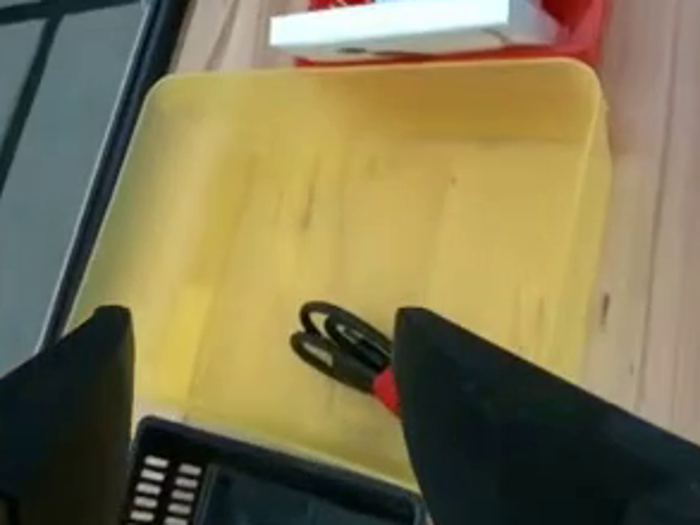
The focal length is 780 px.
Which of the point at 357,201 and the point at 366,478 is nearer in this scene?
the point at 366,478

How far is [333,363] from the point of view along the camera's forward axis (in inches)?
15.44

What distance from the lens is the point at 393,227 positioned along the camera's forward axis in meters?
0.426

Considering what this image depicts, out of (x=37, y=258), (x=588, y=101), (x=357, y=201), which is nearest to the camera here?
(x=588, y=101)

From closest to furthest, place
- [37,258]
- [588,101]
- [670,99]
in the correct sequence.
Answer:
[588,101] → [670,99] → [37,258]

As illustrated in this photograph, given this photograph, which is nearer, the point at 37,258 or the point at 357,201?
the point at 357,201

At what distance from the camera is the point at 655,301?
36.0 centimetres

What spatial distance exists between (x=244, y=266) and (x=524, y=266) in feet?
0.526

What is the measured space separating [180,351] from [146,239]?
7.4cm

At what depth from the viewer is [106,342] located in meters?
0.088

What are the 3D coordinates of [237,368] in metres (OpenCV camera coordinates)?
(-0.065, 0.060, 0.440)

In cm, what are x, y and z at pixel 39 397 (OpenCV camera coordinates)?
(-3.1, 1.3, 7.3)

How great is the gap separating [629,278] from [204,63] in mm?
315

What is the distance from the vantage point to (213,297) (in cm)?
46.3

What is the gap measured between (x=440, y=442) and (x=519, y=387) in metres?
0.014

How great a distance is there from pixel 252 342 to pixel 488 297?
0.134 metres

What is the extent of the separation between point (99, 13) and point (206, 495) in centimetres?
190.7

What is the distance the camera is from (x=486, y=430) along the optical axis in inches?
3.29

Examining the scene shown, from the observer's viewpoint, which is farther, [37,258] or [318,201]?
[37,258]

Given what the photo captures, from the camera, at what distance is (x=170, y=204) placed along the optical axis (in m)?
0.493

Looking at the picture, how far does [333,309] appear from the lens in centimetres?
38.9

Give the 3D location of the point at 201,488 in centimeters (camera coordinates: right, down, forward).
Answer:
(-7.9, 12.0, 41.1)

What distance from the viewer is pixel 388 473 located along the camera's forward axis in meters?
0.384
